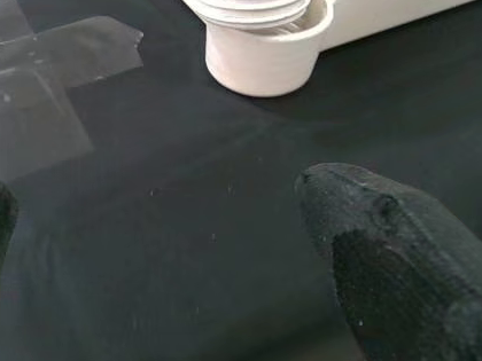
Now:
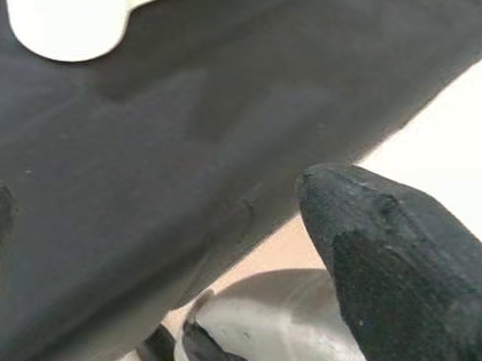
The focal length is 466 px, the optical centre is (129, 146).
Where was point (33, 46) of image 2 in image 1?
[227, 83]
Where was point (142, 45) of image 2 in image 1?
[330, 85]
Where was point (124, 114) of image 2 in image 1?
[317, 144]
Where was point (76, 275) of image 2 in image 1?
[278, 286]
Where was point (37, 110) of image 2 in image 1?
[234, 137]
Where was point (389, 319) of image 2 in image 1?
on the gripper
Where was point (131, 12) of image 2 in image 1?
[319, 53]
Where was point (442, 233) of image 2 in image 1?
on the gripper
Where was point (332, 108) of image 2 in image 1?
out of view
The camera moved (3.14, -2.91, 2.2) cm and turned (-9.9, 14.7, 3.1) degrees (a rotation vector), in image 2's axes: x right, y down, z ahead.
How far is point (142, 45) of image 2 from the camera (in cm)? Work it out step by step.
Same point in image 1: (330, 85)
Lens distortion: small
Corrected for the turn = (330, 85) rotated by (9.9, -14.7, -3.1) degrees = (199, 0)
Parallax in x = 199 - 142 = 57 px
Pixels from centre = 199 - 129 = 70 px
Depth = (focal length * move right - pixels from centre * move ahead) / parallax = (466 * 3.14 - 70 * 2.2) / 57 = (1463.24 - 154) / 57 = 1309.24 / 57 = 23.0 cm
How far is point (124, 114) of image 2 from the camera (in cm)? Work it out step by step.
Same point in image 1: (317, 144)
Lens distortion: small
Corrected for the turn = (317, 144) rotated by (9.9, -14.7, -3.1) degrees = (188, 58)
Parallax in x = 188 - 124 = 64 px
Pixels from centre = 188 - 129 = 59 px
Depth = (focal length * move right - pixels from centre * move ahead) / parallax = (466 * 3.14 - 59 * 2.2) / 64 = (1463.24 - 129.8) / 64 = 1333.44 / 64 = 20.8 cm
